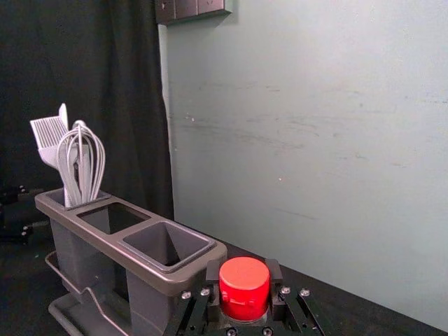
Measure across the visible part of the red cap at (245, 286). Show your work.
Actual span ≈ 3.0 cm
Endpoints: (245, 256), (245, 321)
Span in pixels = 321 - 256 = 65 px
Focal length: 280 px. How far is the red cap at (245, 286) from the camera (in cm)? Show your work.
Distance from the camera = focal length × actual span / span in pixels = 280 × 3.0 / 65 = 12.9 cm
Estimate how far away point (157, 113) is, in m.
0.901
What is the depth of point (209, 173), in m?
0.890
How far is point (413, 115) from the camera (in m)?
0.533
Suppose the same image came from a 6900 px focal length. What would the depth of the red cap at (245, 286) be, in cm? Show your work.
Distance from the camera = focal length × actual span / span in pixels = 6900 × 3.0 / 65 = 318.5 cm
